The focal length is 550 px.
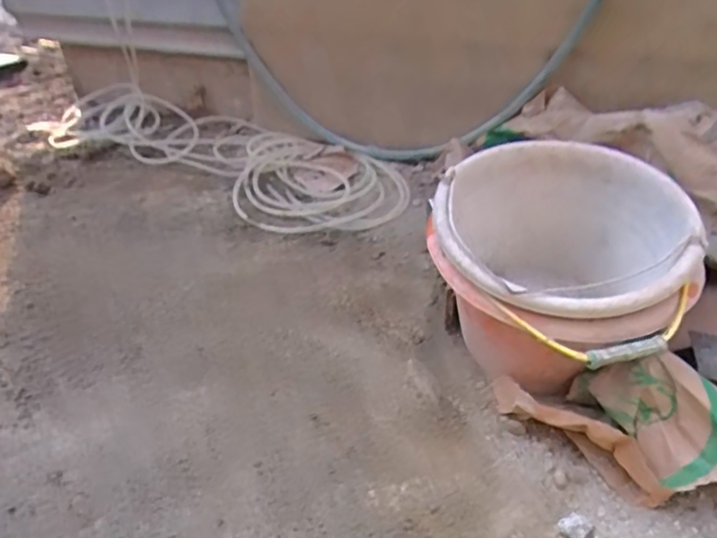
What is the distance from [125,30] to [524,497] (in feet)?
4.796

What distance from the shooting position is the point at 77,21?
1.500m

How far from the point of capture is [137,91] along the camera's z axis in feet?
5.002

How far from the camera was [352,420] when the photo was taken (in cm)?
66.9

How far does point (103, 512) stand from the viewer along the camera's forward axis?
0.587 m

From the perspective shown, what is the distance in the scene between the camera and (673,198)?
0.617 metres

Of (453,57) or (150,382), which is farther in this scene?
(453,57)

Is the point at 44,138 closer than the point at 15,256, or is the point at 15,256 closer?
the point at 15,256

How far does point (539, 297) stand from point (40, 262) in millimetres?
895

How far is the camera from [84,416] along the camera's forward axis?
701 millimetres

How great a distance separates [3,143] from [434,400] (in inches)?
54.70

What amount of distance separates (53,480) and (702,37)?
1087 millimetres

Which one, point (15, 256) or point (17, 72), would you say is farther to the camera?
point (17, 72)

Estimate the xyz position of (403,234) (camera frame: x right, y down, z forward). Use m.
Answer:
(0.083, -0.064, 1.014)

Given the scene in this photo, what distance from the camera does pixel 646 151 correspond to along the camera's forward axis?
86.9cm

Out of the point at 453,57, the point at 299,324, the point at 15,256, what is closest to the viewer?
the point at 299,324

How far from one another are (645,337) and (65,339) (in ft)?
2.507

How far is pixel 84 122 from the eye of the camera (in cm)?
155.7

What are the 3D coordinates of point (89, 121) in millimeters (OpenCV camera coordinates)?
(-763, -417, 1554)

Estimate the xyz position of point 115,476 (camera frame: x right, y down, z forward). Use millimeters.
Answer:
(-276, 235, 623)

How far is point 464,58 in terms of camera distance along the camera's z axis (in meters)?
1.326

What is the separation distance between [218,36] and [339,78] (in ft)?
1.138

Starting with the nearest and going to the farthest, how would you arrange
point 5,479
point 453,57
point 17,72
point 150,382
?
point 5,479
point 150,382
point 453,57
point 17,72
